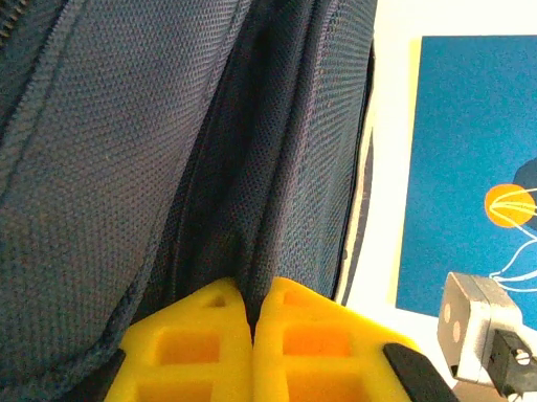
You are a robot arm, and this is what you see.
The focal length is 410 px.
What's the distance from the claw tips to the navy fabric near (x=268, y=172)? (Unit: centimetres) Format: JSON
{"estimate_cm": 3.0}

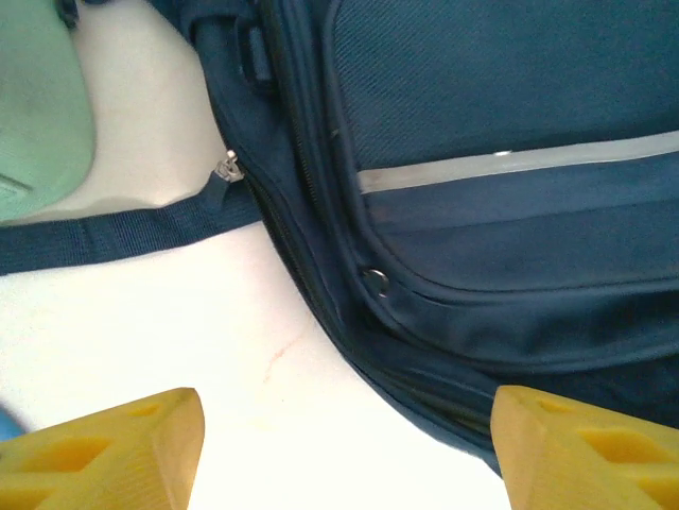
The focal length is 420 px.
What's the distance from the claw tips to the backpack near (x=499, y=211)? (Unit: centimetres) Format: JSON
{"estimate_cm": 11.1}

